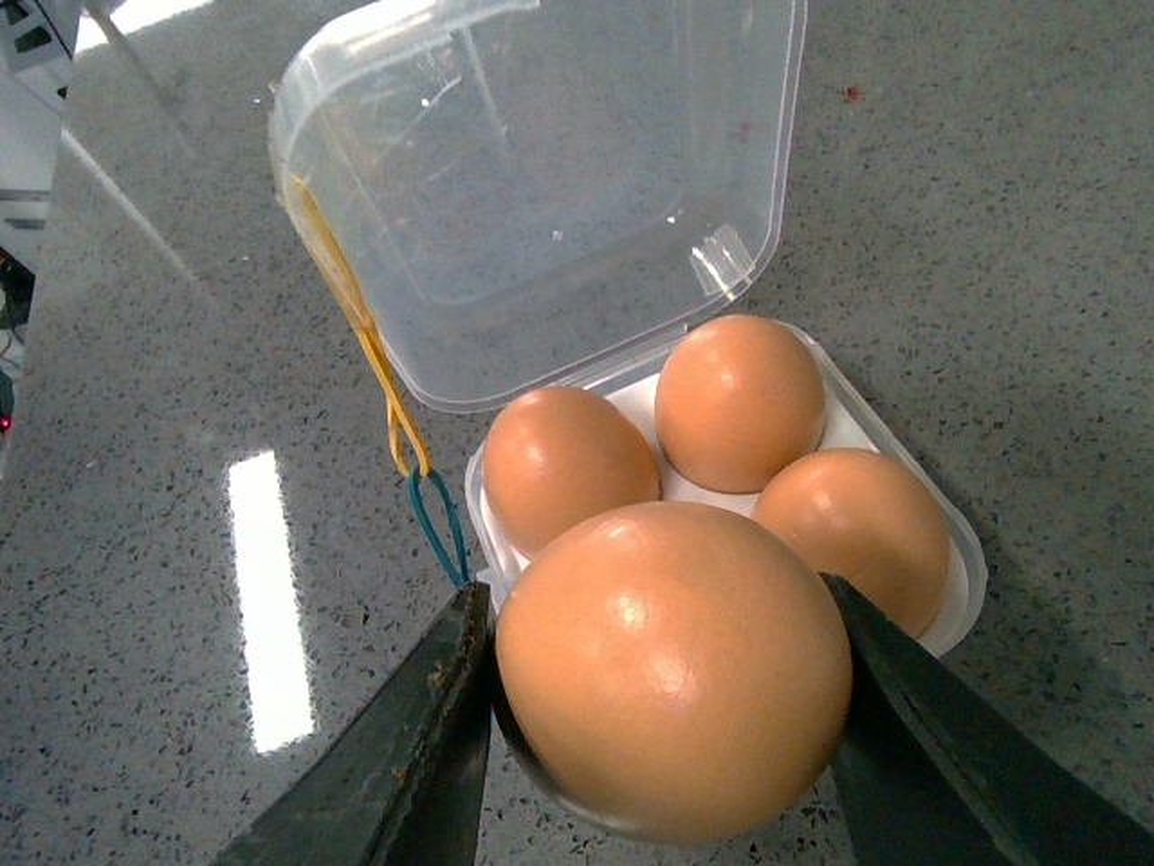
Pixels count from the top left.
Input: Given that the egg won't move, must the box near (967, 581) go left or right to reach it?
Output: left
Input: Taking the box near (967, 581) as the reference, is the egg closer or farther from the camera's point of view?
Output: closer
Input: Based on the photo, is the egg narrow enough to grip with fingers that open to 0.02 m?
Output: no
